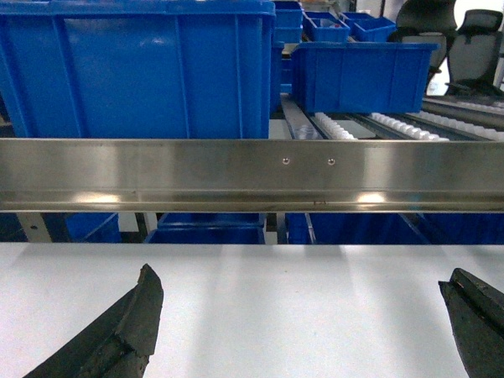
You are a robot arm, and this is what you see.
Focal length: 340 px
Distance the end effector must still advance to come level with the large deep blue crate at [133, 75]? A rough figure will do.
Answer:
~35 cm.
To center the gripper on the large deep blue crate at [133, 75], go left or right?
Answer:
Left.
